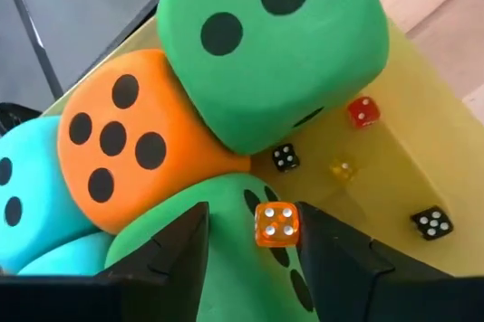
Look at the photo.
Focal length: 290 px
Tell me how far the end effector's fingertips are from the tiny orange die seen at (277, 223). It measures 1.5 cm.
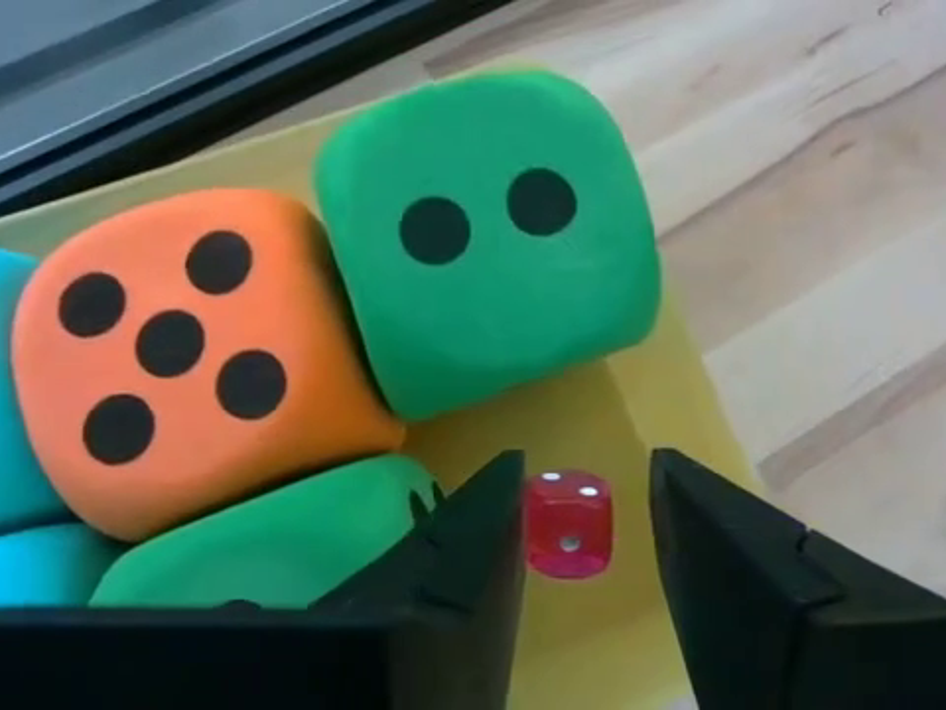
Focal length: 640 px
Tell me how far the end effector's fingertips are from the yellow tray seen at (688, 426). It measures 13.5 cm.
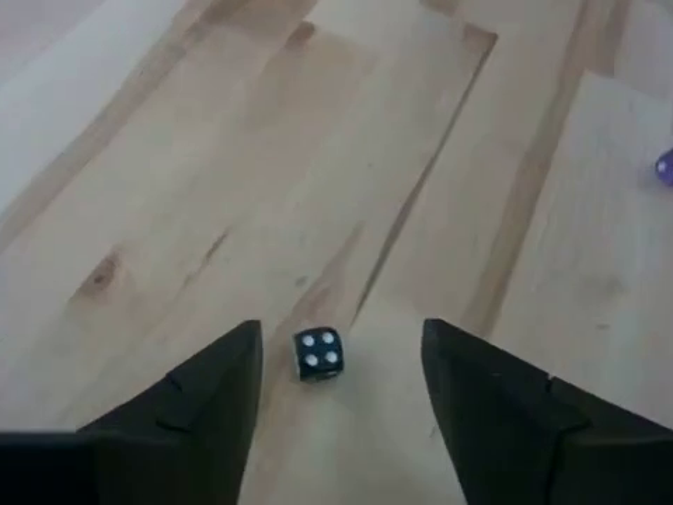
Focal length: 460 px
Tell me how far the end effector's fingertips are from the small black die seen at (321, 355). It measures 3.5 cm.
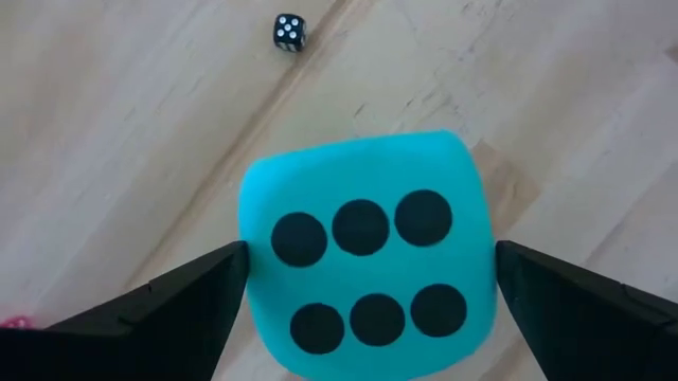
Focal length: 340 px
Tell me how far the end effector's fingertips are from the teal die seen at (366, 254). It measures 0.7 cm.
